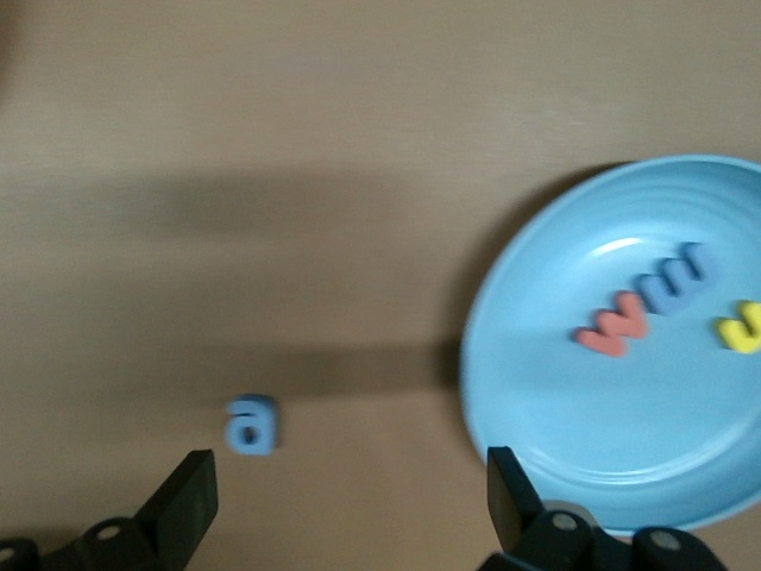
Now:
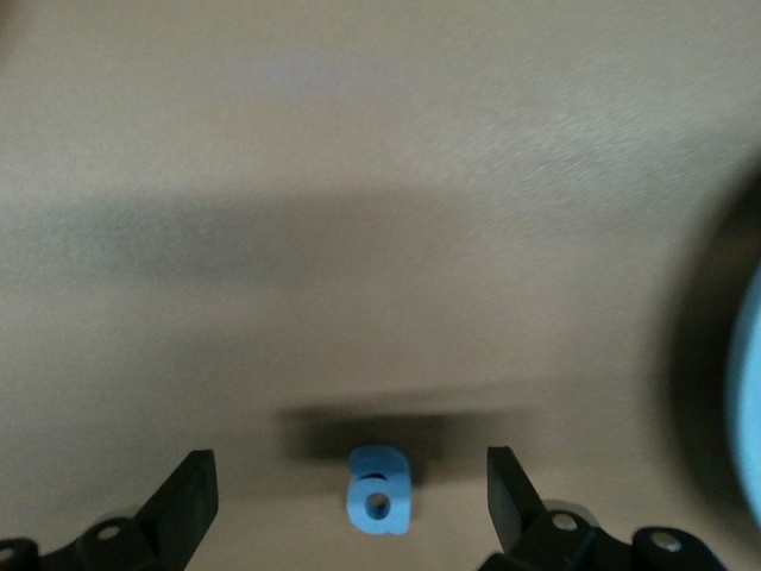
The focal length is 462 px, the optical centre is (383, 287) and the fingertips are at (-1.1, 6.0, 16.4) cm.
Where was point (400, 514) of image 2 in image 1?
[265, 441]
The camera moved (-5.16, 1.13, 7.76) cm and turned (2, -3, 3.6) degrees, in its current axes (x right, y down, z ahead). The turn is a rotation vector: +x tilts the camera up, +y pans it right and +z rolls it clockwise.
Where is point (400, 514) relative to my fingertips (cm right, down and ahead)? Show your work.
Match in image 1: (265, 441)
Lens distortion: small
Without the rotation = (265, 441) rotated by (-2, 3, -3.6) degrees = (299, 464)
Shift in x = 299 - 400 = -101 px
Pixels from centre = 299 - 383 = -84 px
Depth = (focal length * move right - pixels from centre * move ahead) / shift = (462 * (-5.16) - (-84) * 7.76) / (-101) = (-2383.92 - (-651.84)) / (-101) = -1732.08 / (-101) = 17.1 cm
Right of the camera = (x - centre x) * depth / focal length = (400 - 383) * 17.1 / 462 = 0.6 cm
Down from the camera = (y - centre y) * depth / focal length = (514 - 287) * 17.1 / 462 = 8.4 cm
Offset = (right, down, depth) - fingertips = (0.6, 8.4, 17.1) - (-1.1, 6.0, 16.4) = (1.7, 2.4, 0.7) cm
If I closed now, would that point be between the fingertips? no
